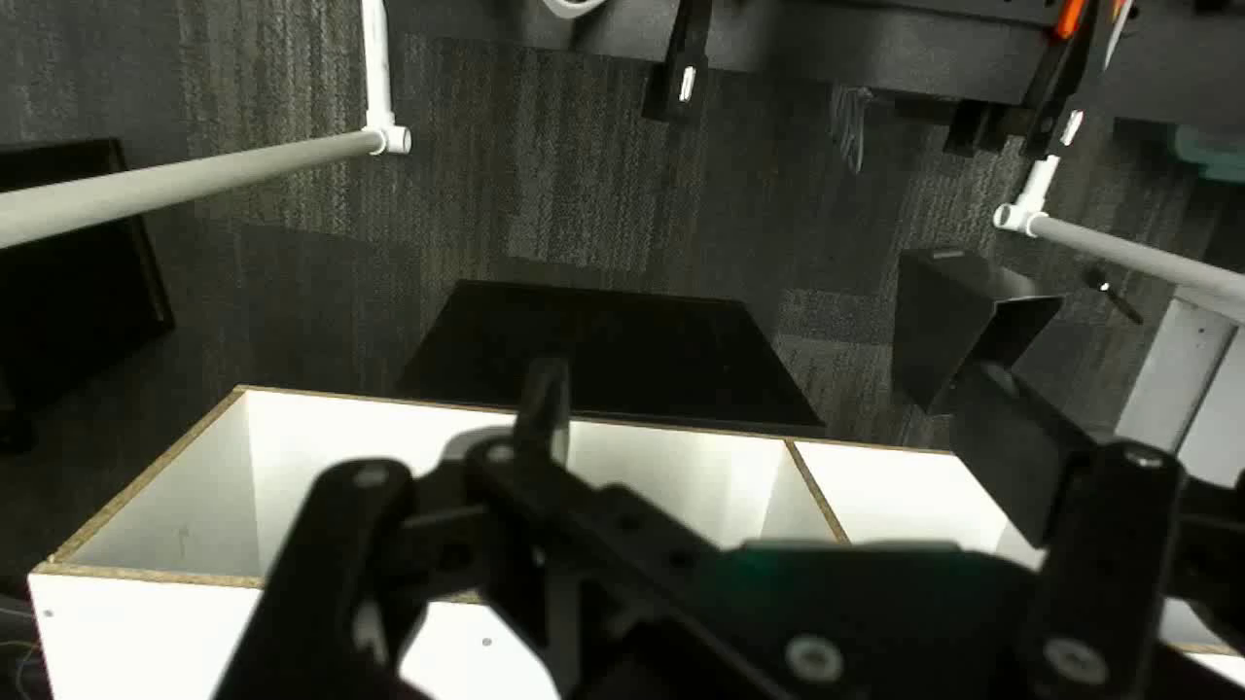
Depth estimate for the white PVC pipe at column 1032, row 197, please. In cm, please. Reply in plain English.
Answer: About 117.5 cm.
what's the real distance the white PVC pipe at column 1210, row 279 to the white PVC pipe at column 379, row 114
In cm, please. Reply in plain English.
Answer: Straight line: 114.1 cm.
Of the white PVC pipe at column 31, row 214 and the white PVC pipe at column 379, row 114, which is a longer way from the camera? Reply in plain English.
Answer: The white PVC pipe at column 379, row 114 is further.
